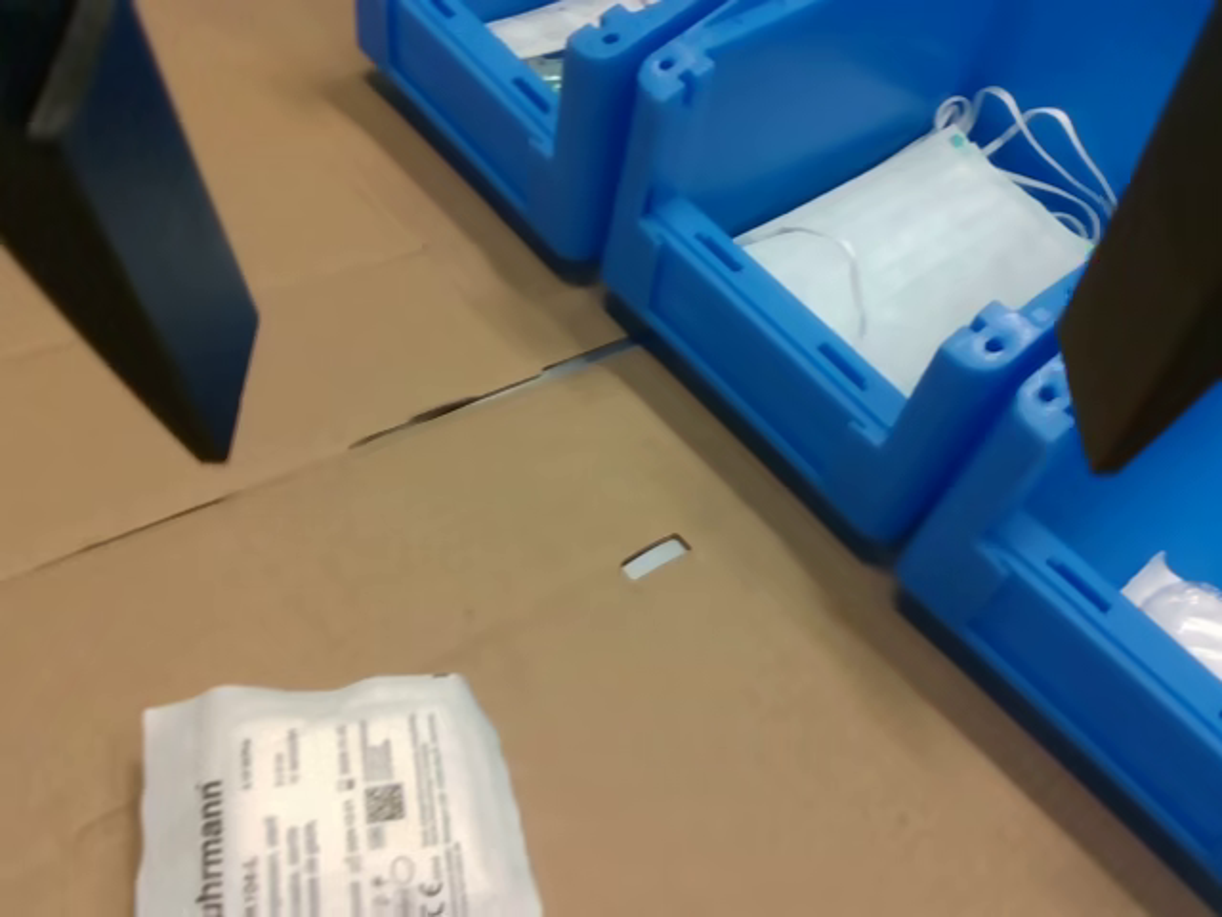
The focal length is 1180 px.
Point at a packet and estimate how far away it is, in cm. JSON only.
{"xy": [331, 803], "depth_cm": 26.5}
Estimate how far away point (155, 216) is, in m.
0.097
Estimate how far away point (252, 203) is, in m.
0.436
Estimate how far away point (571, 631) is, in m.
0.352
